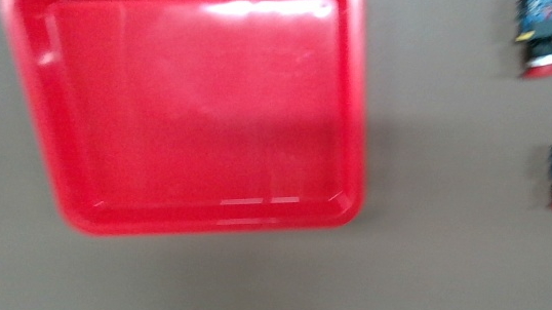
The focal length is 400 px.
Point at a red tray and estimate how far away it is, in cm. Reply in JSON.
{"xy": [196, 89], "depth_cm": 41.5}
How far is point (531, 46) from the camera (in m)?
0.393
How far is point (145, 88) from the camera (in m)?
0.414
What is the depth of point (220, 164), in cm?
44.4
